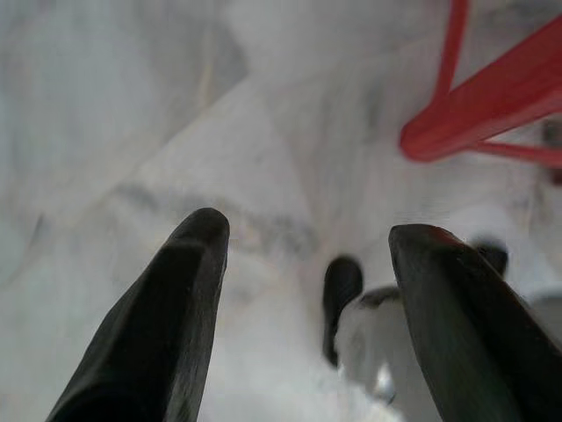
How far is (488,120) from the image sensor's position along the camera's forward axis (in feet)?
1.386

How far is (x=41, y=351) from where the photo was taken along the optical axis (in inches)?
25.98

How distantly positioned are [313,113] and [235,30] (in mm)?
210

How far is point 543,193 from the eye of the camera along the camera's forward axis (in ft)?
2.097

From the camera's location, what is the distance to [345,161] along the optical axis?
64.5 centimetres

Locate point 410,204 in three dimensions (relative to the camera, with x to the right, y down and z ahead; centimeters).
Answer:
(22.7, -1.4, 64.2)

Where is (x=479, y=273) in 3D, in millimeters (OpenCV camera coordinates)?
(37, 12, 68)

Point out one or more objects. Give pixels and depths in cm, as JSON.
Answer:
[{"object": "red stool leg", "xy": [493, 97], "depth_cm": 39.7}]

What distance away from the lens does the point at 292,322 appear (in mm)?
647

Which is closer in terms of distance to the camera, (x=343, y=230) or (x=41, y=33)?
(x=343, y=230)

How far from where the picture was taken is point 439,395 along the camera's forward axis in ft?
0.246

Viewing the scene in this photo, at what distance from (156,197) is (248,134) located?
0.203 m

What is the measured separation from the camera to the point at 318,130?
0.646m

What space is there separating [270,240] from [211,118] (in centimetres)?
24.7

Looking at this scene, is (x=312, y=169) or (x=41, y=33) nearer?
(x=312, y=169)

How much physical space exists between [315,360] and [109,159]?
20.78 inches

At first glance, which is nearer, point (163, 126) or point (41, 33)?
point (163, 126)

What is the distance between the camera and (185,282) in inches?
2.62
